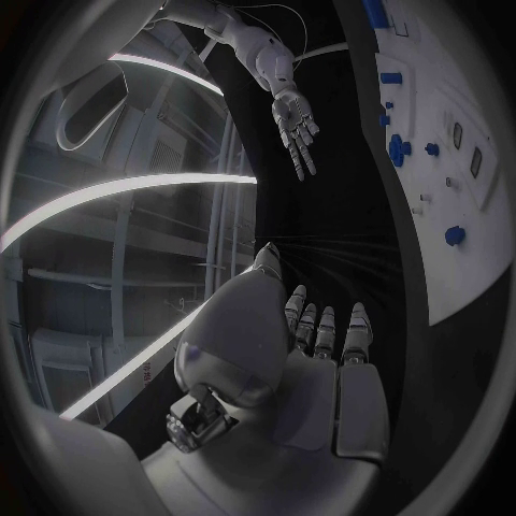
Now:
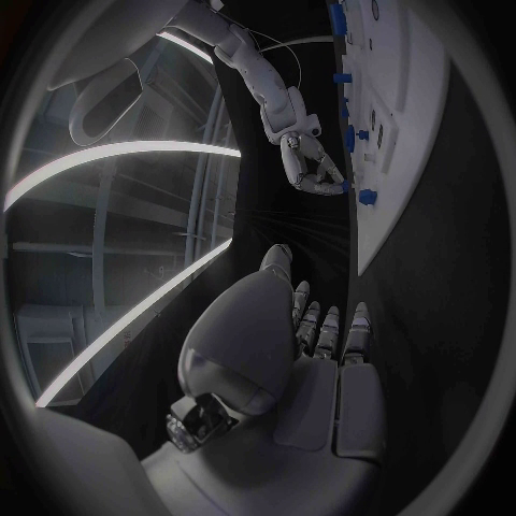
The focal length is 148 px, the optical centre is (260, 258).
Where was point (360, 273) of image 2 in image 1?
[433, 323]
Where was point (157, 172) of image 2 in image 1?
[174, 204]
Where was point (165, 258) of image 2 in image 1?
[185, 289]
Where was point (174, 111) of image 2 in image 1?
[187, 143]
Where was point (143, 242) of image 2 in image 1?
[163, 274]
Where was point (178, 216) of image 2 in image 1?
[197, 247]
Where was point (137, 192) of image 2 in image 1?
[155, 225]
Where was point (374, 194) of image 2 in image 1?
[462, 232]
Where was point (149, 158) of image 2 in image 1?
[166, 191]
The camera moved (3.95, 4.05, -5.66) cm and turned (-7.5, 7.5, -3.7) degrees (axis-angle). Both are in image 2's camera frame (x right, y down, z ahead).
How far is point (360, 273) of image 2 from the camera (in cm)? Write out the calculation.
Match in image 1: (433, 323)
Lens distortion: too large to triangulate
Depth by eye ~ 17.7 cm
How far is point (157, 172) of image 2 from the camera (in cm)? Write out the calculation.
Match in image 1: (174, 204)
Lens distortion: too large to triangulate
Depth by eye ~ 180.6 cm
